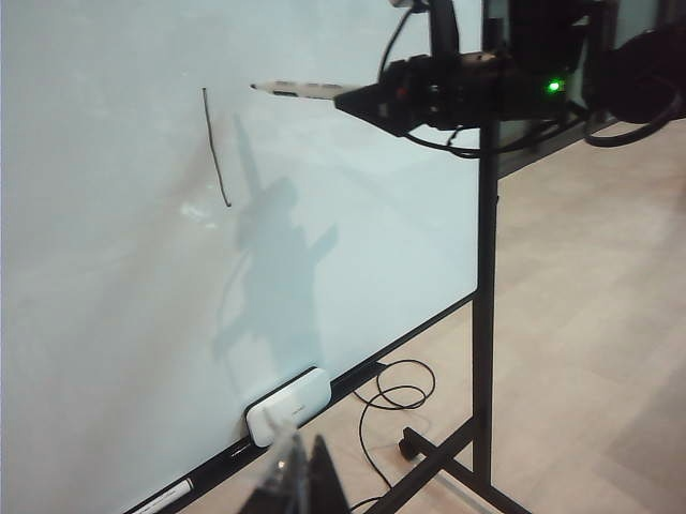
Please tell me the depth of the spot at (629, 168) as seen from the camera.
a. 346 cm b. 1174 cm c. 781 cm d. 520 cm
a. 346 cm
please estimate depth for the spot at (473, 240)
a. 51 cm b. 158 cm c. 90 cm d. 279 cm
c. 90 cm
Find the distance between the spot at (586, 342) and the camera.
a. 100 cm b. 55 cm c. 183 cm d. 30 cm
c. 183 cm
